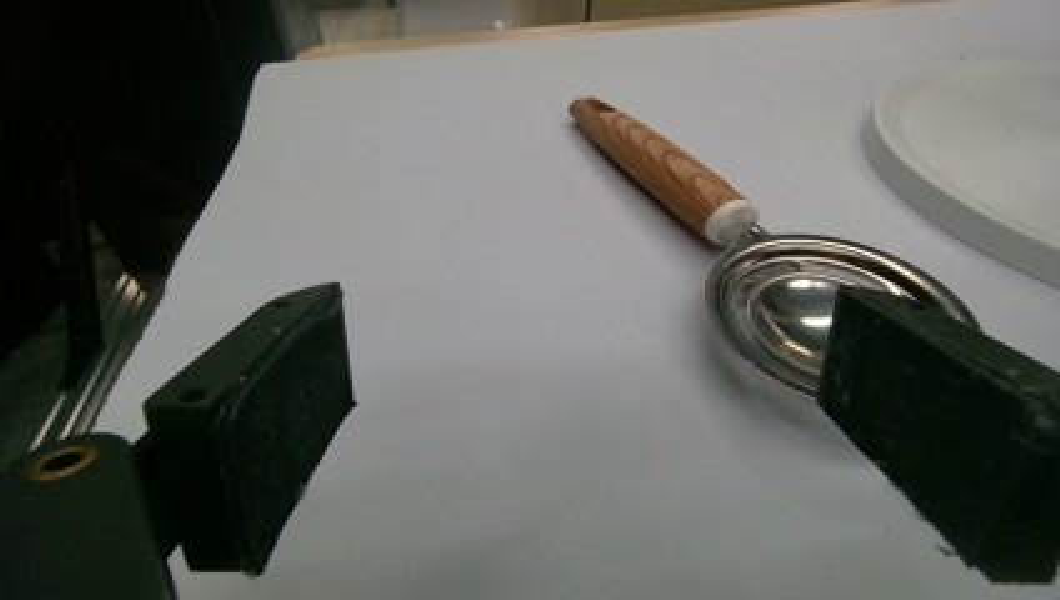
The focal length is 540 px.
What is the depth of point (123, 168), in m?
1.100
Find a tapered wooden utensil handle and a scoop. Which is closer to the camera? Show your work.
Tapered wooden utensil handle: at (686, 186), depth ≈ 19.7 cm
Scoop: at (778, 276), depth ≈ 16.7 cm
Depths: 16.7 < 19.7
Closer: scoop
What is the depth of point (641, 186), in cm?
23.1
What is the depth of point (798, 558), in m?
0.120
